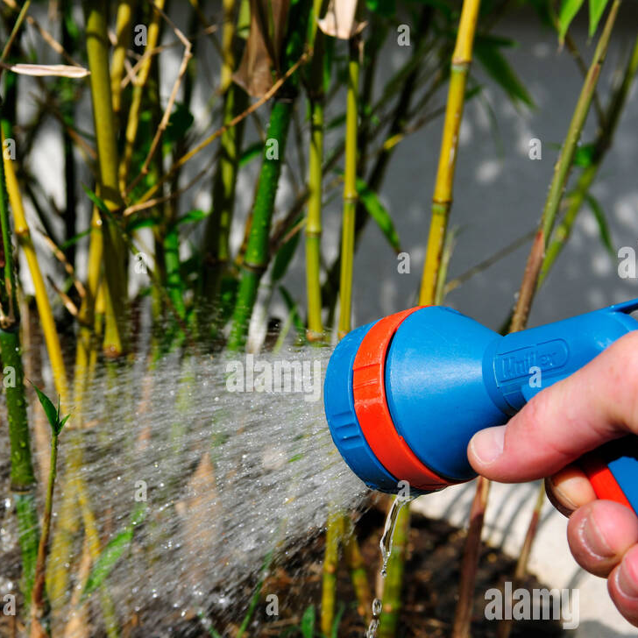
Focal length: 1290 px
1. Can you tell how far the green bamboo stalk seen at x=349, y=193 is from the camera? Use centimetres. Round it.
Roughly 62 centimetres from the viewpoint.
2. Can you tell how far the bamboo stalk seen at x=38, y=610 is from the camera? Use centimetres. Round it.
Roughly 61 centimetres from the viewpoint.
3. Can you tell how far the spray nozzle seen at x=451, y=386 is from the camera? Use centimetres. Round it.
Roughly 49 centimetres from the viewpoint.
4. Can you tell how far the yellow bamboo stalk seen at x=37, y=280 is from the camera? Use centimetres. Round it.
Roughly 61 centimetres from the viewpoint.
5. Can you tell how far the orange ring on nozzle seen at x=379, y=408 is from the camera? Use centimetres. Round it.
Roughly 50 centimetres from the viewpoint.
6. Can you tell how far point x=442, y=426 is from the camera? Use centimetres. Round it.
Roughly 49 centimetres from the viewpoint.
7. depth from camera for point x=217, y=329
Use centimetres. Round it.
The camera is 66 centimetres from point x=217, y=329.
